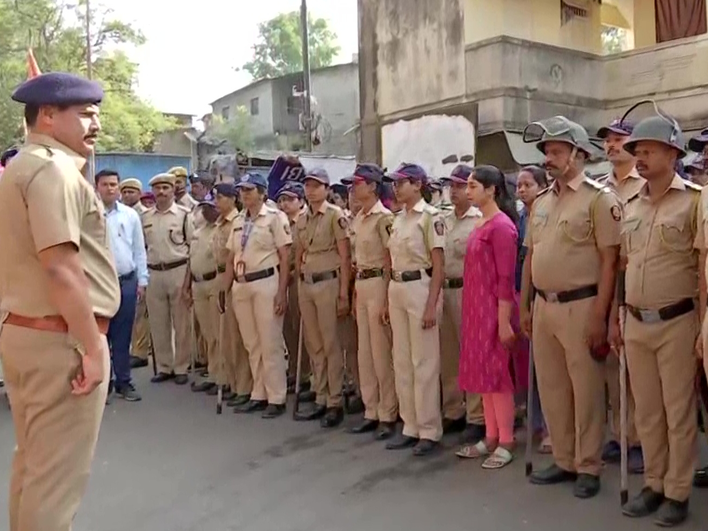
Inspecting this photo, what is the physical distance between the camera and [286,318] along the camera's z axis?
719 cm

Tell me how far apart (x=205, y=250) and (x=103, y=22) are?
19079 millimetres

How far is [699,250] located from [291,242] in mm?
3441

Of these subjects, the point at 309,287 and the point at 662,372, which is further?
the point at 309,287

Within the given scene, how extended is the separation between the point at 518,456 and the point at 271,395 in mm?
2178

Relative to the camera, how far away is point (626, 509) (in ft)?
13.4

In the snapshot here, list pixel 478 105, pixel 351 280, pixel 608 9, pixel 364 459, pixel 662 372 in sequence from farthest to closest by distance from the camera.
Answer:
1. pixel 608 9
2. pixel 478 105
3. pixel 351 280
4. pixel 364 459
5. pixel 662 372

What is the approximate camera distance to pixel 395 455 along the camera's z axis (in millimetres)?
5288

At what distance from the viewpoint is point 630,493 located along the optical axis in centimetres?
436

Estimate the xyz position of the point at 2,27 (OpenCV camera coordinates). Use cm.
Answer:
(-927, -628, 2158)

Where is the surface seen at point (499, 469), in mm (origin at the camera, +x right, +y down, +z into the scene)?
(864, 1207, 4909)

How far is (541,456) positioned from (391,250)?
1610 millimetres

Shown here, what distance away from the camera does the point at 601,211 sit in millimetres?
4249

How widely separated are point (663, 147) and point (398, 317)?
2072 mm

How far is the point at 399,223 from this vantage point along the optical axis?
5433 mm

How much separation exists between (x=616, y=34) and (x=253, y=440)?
20346 millimetres

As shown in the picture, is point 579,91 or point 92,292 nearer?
point 92,292

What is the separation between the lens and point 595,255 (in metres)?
4.28

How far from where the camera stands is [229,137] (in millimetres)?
30366

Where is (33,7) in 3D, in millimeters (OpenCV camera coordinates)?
(-8933, -7201, 22839)

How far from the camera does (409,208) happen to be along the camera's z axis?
540 cm

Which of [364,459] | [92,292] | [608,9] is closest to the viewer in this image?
[92,292]

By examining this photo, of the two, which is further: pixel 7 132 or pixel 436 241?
pixel 7 132
